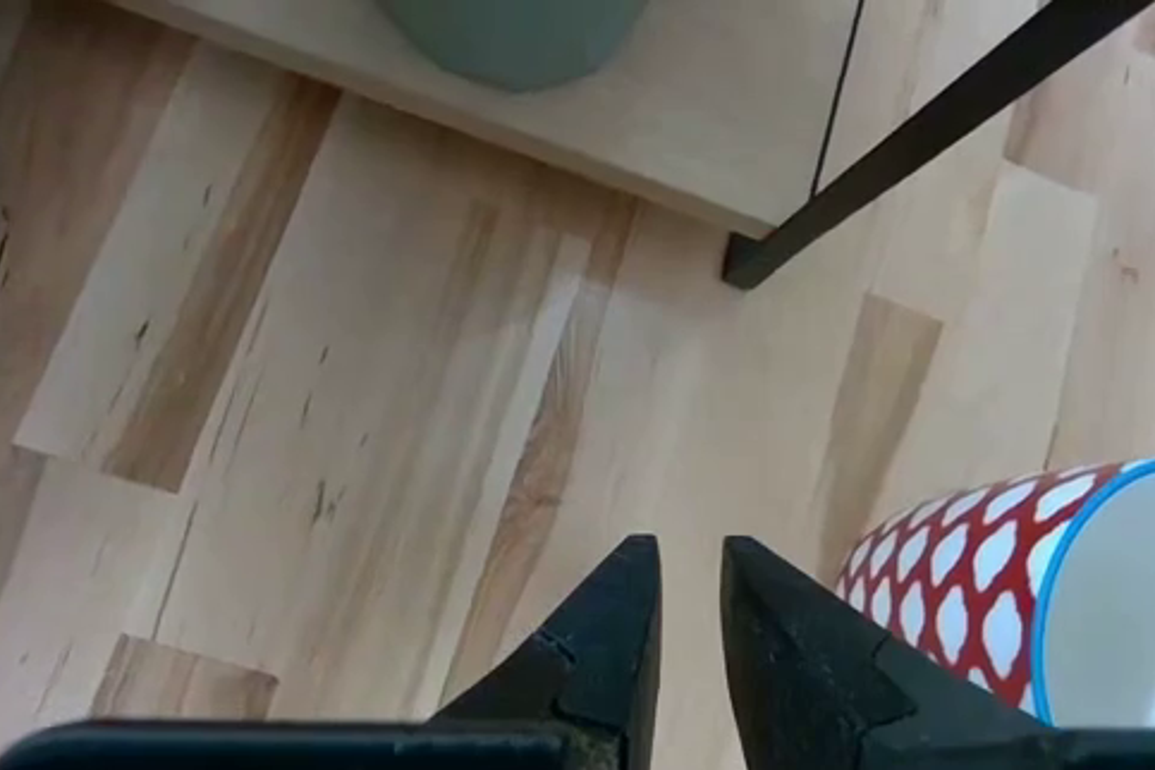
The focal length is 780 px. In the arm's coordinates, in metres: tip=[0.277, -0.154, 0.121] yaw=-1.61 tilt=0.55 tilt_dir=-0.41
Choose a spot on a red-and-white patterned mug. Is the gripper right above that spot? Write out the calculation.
Red-and-white patterned mug: pixel (960, 596)
Going straight down, the gripper lands at: (571, 567)
Offset right in the picture ~ 0.077 m
Offset up in the picture ~ -0.006 m
Picture right, in the arm's axes = (cos(yaw), sin(yaw)) = (cos(-1.61), sin(-1.61)) = (-0.039, -0.999)
Picture up, in the arm's axes = (-sin(yaw), cos(yaw)) = (0.999, -0.039)
Move = offset right * picture right + offset up * picture up = 0.077 * (-0.039, -0.999) + (-0.006) * (0.999, -0.039) = (-0.009, -0.077) m
Goal = tip + move = (0.277, -0.154) + (-0.009, -0.077) = (0.268, -0.231) m
Length of the move = sqrt((-0.009)**2 + (-0.077)**2) = 0.078 m
Lined up (within 0.02 m)? 0.078 >= 0.02, so no
